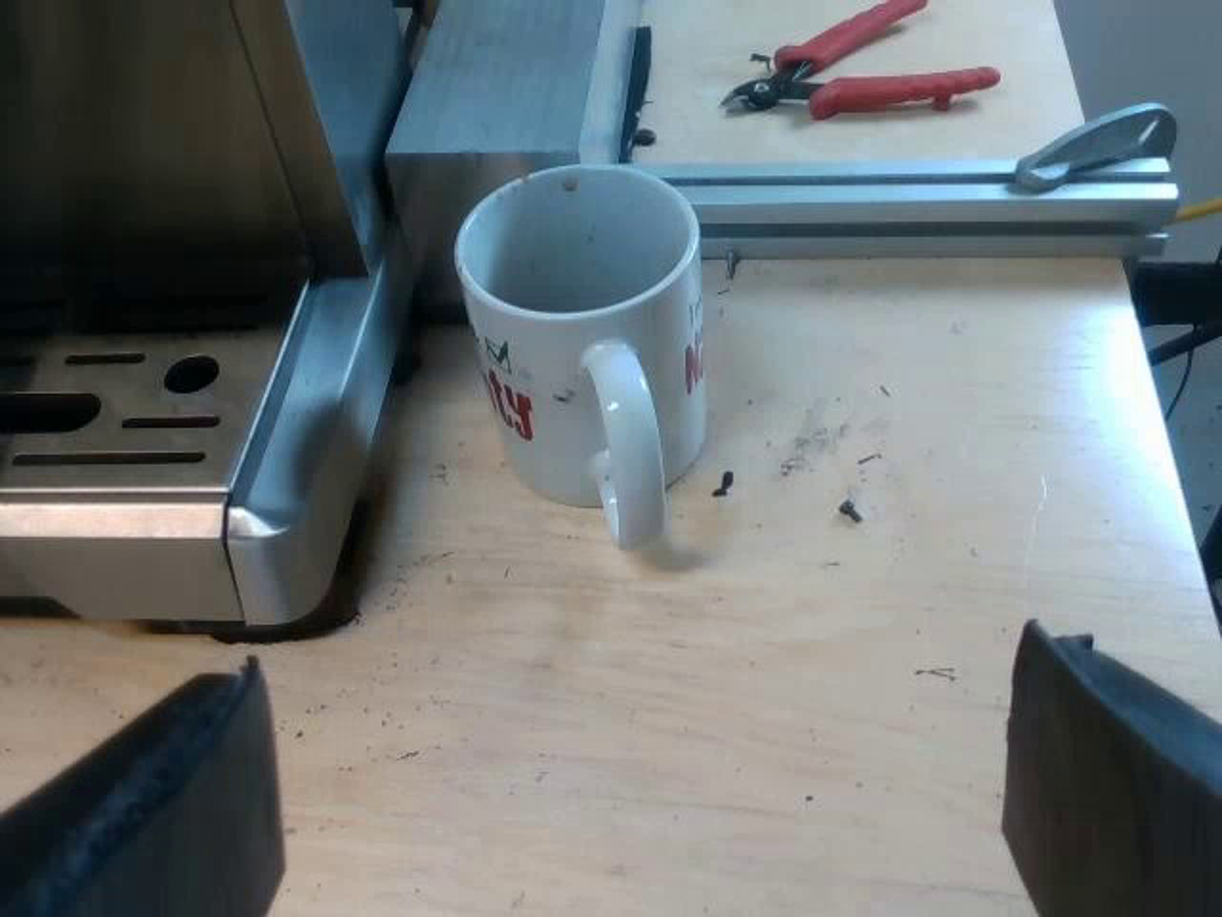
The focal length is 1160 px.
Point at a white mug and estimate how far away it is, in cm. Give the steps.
Pixel: (579, 256)
Opposite edges: (573, 167), (590, 505)
Apparent size = sqrt((590 - 573)**2 + (505 - 167)**2) = 338 px
Real size ~ 12.3 cm
Distance = focal length * real size / apparent size = 1160 * 12.3 / 338 = 42.2 cm
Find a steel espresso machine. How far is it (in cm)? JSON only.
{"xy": [205, 272], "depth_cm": 45.8}
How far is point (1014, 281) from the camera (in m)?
0.512
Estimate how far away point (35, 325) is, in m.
0.449
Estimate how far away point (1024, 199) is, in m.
0.504
